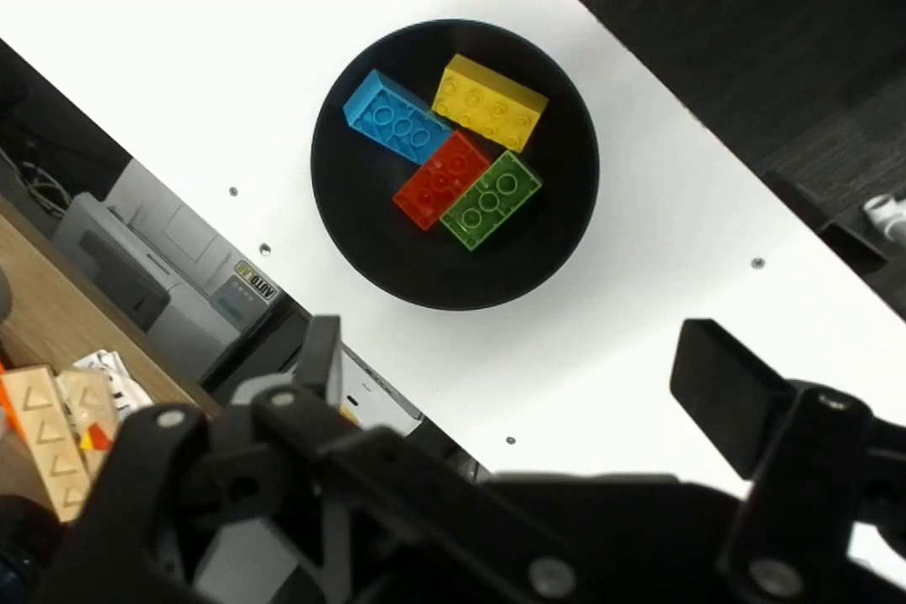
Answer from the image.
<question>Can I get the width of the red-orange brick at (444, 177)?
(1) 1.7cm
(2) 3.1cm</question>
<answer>(2) 3.1cm</answer>
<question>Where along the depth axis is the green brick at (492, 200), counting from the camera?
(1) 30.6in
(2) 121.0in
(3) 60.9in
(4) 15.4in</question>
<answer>(4) 15.4in</answer>
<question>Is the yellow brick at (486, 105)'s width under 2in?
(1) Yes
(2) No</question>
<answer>(1) Yes</answer>
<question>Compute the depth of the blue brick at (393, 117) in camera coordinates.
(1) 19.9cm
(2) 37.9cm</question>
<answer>(2) 37.9cm</answer>
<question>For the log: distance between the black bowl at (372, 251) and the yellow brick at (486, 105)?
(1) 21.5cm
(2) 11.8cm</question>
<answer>(2) 11.8cm</answer>
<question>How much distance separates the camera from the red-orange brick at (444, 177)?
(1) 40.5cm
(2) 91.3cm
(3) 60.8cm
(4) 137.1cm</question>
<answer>(1) 40.5cm</answer>
